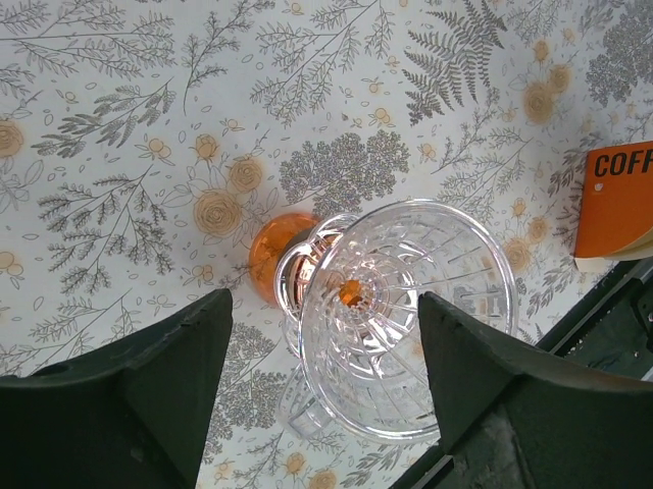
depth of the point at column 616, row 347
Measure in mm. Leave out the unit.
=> 511
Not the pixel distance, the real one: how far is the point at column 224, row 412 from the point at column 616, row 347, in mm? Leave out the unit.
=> 493
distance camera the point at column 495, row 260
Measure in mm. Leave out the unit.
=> 180
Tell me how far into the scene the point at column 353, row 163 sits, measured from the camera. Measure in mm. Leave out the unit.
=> 374
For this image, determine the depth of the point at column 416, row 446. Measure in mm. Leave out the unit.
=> 426
